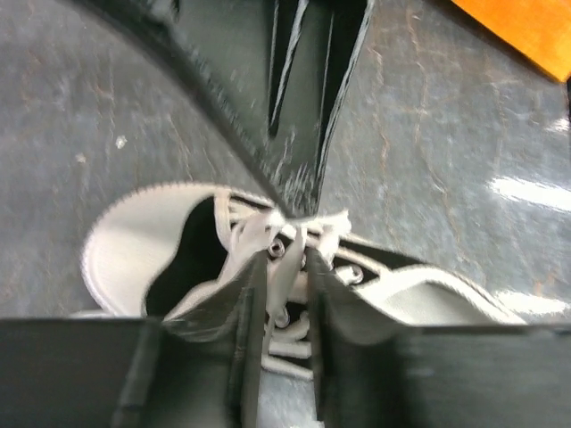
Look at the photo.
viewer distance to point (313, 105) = 12.2 cm
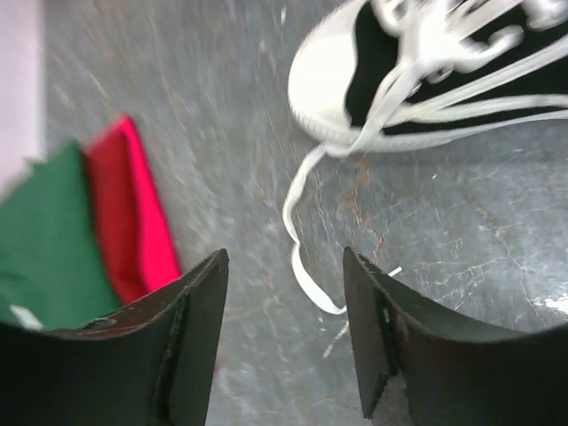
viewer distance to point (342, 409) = 23.5 cm
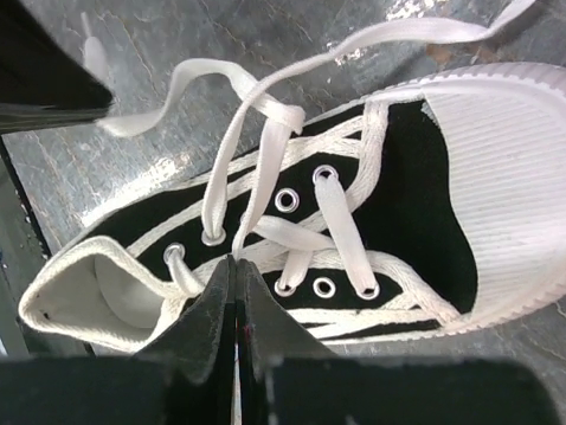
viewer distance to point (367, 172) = 15.6 cm
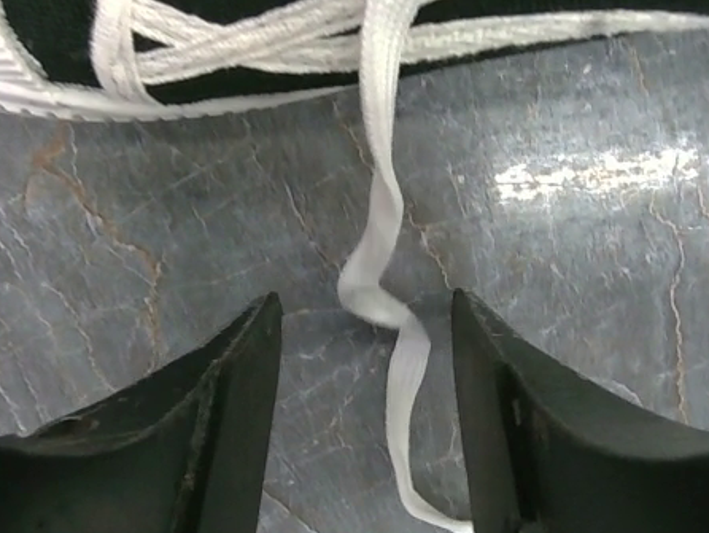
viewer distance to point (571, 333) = 15.7 cm
